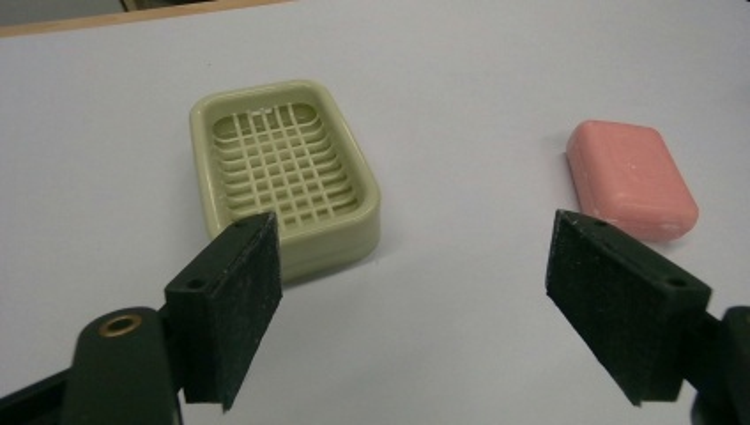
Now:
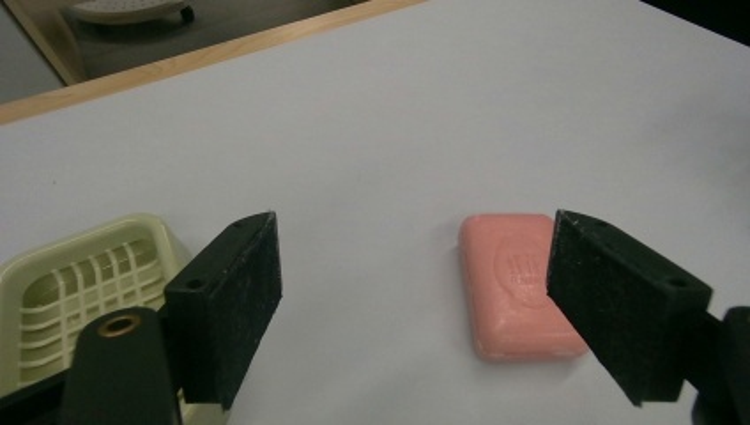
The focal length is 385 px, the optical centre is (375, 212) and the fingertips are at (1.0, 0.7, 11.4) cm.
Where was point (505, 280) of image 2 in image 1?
[620, 166]
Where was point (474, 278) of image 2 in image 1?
[591, 164]
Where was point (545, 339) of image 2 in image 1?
[656, 210]
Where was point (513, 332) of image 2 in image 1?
[629, 201]
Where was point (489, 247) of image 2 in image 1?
[604, 143]
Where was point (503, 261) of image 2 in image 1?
[617, 153]
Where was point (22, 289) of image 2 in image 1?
[211, 123]
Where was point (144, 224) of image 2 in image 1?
[311, 88]
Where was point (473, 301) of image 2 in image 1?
[588, 183]
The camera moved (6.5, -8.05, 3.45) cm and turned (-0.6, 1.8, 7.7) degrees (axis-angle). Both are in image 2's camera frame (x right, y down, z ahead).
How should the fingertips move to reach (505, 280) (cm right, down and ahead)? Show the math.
Same point in image 1: (620, 166)
Lens distortion: small
Without the rotation = (620, 166) rotated by (0.6, -1.8, -7.7) degrees = (595, 132)
Shift in y = 132 - 280 = -148 px
Pixels from centre = 132 - 212 = -80 px
Depth = (focal length × move down - pixels from centre × move ahead) / shift = (385 × (-8.05) - (-80) × 3.45) / (-148) = (-3099.25 - (-276)) / (-148) = -2823.25 / (-148) = 19.1 cm
Right of the camera = (x - centre x) × depth / focal length = (505 - 375) × 19.1 / 385 = 6.4 cm
Down from the camera = (y - centre y) × depth / focal length = (280 - 212) × 19.1 / 385 = 3.4 cm
From the fingertips = (right, down, depth) - fingertips = (6.4, 3.4, 19.1) - (1.0, 0.7, 11.4) = (5.4, 2.7, 7.7) cm
Between the fingers? no
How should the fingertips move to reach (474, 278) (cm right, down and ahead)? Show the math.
Same point in image 1: (591, 164)
Lens distortion: small
Without the rotation = (591, 164) rotated by (0.6, -1.8, -7.7) degrees = (567, 133)
Shift in y = 133 - 278 = -145 px
Pixels from centre = 133 - 212 = -79 px
Depth = (focal length × move down - pixels from centre × move ahead) / shift = (385 × (-8.05) - (-79) × 3.45) / (-145) = (-3099.25 - (-272.55)) / (-145) = -2826.7 / (-145) = 19.5 cm
Right of the camera = (x - centre x) × depth / focal length = (474 - 375) × 19.5 / 385 = 5.0 cm
Down from the camera = (y - centre y) × depth / focal length = (278 - 212) × 19.5 / 385 = 3.3 cm
From the fingertips = (right, down, depth) - fingertips = (5.0, 3.3, 19.5) - (1.0, 0.7, 11.4) = (4.0, 2.6, 8.1) cm
Between the fingers? no
